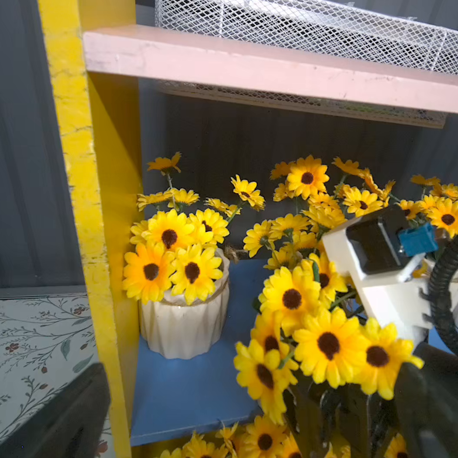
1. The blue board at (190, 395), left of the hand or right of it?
Left.
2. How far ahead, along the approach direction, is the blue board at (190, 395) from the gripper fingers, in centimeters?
Approx. 10.3cm.
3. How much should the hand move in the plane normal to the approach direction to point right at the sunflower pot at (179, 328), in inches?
The gripper should go 2.5in left and 4.8in down.
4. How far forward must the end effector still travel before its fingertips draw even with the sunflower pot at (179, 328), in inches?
It's 5.1in.
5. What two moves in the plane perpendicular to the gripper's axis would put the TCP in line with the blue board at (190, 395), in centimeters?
Go 5.4cm left and 16.9cm down.
